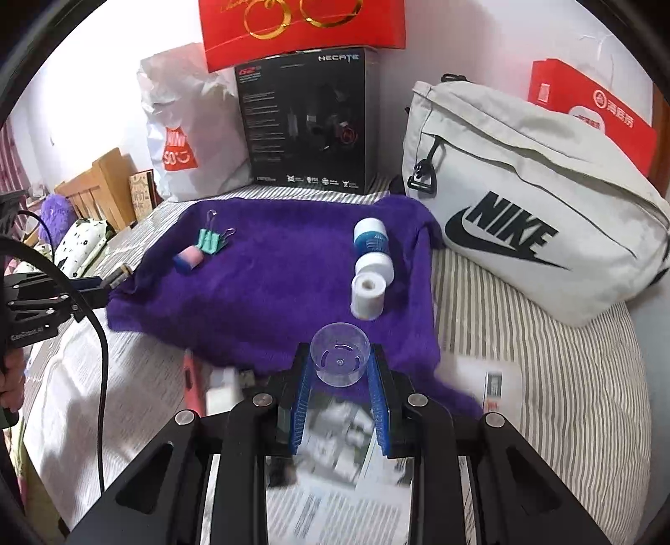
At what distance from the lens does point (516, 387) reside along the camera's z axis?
0.534ft

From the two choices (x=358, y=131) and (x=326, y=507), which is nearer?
(x=326, y=507)

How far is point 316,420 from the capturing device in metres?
0.17

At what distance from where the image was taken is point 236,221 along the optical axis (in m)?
0.33

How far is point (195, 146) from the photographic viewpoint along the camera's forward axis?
32.0 centimetres

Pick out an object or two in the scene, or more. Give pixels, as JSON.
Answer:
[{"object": "small clear cup", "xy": [340, 359]}]

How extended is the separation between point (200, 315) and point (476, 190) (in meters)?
0.31

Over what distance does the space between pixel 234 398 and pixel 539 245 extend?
0.962 ft

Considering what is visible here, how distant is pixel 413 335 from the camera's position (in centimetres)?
18.4

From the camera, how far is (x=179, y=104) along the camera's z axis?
0.26 metres

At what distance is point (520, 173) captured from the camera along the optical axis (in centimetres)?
18.8

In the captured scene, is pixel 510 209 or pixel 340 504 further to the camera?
pixel 510 209

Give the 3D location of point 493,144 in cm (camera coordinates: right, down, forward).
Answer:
(15.7, -14.4, 20.1)

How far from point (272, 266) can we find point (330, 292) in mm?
77

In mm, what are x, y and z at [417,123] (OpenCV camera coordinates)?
(88, -186, 247)

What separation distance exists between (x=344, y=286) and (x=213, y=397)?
157mm

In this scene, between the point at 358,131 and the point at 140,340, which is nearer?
the point at 140,340

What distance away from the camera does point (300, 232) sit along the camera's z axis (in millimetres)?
317
